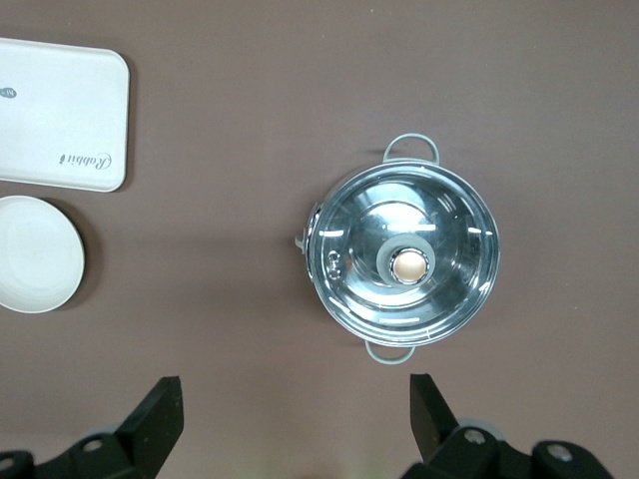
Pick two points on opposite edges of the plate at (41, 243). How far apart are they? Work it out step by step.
True size ≈ 18.9 cm
Edges: (42, 201), (42, 311)
Apparent size = 311 - 201 = 110 px
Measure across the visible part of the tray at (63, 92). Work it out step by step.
True size ≈ 22.2 cm
Edges: (59, 185), (65, 45)
Apparent size = sqrt((65 - 59)^2 + (185 - 45)^2) = 140 px
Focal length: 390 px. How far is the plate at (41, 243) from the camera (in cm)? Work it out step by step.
Distance from the camera = focal length * true size / apparent size = 390 * 18.9 / 110 = 67.0 cm
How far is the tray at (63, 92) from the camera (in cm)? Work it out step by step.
Distance from the camera = focal length * true size / apparent size = 390 * 22.2 / 140 = 61.8 cm
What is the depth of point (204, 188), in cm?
62.8
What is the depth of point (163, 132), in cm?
61.8
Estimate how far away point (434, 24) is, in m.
0.571
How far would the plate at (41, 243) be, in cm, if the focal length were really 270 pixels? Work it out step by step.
Distance from the camera = focal length * true size / apparent size = 270 * 18.9 / 110 = 46.4 cm
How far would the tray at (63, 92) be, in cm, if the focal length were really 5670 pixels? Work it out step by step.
Distance from the camera = focal length * true size / apparent size = 5670 * 22.2 / 140 = 899.1 cm
